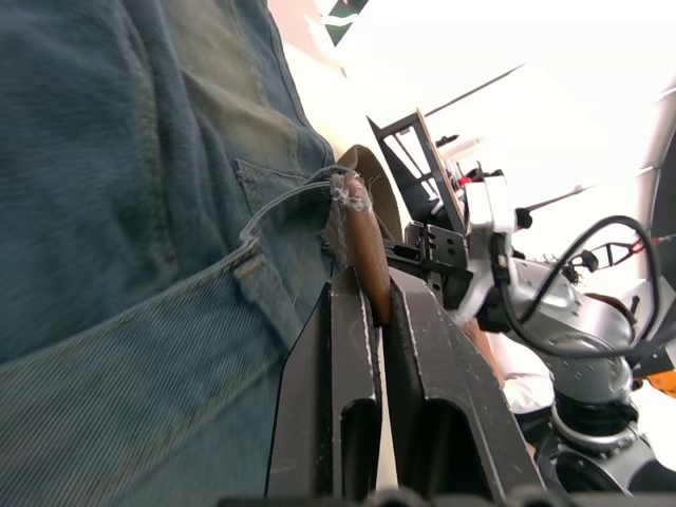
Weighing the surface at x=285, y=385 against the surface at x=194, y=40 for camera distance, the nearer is the surface at x=285, y=385.
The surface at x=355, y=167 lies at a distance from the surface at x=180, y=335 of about 34.1 cm.
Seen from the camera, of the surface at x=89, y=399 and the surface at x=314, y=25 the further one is the surface at x=314, y=25.
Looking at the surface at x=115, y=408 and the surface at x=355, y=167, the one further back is the surface at x=355, y=167.
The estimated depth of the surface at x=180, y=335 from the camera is 13.7 cm.
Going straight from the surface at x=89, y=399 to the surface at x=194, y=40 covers 21.9 cm.
